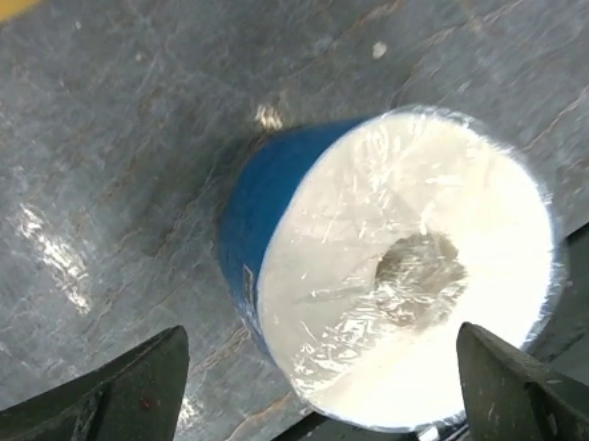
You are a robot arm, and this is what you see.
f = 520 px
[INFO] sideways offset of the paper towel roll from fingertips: Right 3.1 cm.
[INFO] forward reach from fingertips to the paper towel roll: 3.9 cm.
